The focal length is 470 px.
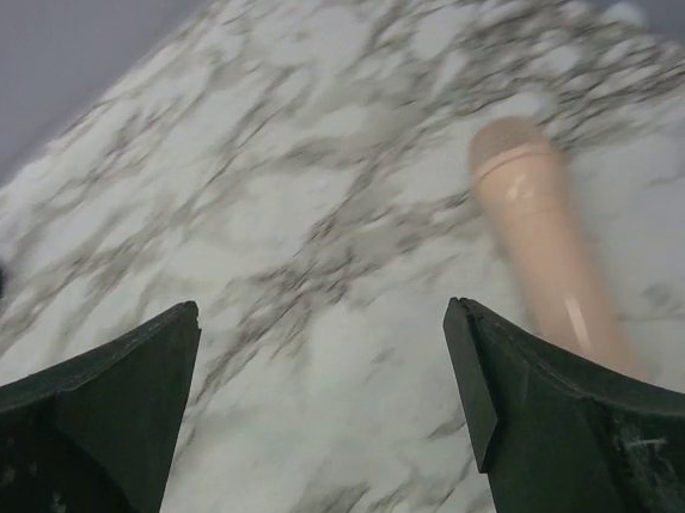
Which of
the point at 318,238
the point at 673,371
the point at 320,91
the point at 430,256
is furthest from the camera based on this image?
the point at 320,91

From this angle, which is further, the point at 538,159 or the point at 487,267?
the point at 487,267

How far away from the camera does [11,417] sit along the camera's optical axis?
0.221 feet

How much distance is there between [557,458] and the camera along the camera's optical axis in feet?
0.257

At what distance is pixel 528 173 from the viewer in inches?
8.86

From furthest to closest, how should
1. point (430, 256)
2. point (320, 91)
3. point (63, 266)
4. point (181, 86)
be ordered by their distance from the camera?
point (181, 86)
point (63, 266)
point (320, 91)
point (430, 256)

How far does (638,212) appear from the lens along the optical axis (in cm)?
24.2

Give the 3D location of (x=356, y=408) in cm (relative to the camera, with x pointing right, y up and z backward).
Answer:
(0.8, -8.4, -26.1)

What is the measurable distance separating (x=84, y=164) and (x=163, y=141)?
0.106 meters

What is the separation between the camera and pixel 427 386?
25.0 centimetres

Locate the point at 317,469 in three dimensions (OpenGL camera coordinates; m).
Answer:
(-0.014, -0.116, -0.255)

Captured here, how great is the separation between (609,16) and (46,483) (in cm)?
37.0

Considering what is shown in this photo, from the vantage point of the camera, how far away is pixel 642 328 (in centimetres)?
22.0

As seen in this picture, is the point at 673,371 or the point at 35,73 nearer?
the point at 673,371

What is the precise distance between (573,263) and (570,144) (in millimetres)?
93

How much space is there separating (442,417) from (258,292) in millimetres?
147

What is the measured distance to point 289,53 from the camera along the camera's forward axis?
0.417 meters

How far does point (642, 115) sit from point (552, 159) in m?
0.082

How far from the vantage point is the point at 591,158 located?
0.866 ft

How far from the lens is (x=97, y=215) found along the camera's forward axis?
43.3cm

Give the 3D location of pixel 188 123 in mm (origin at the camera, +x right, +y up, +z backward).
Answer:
(-144, 124, -435)

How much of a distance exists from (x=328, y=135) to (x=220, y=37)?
211 mm

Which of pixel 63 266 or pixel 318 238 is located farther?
pixel 63 266
